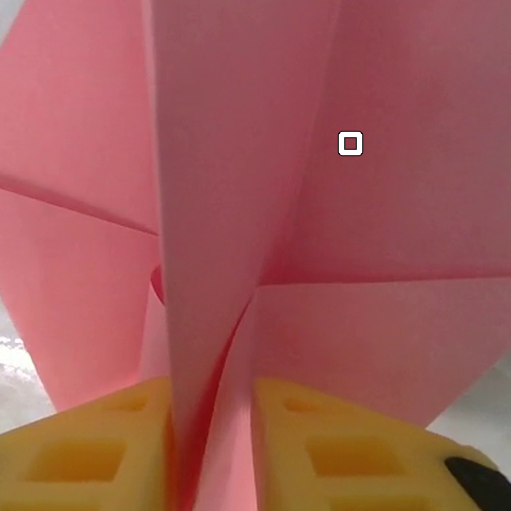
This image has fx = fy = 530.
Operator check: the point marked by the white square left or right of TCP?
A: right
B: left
A
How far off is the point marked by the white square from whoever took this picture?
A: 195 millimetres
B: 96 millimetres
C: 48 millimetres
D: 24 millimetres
B
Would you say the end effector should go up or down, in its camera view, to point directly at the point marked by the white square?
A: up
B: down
A
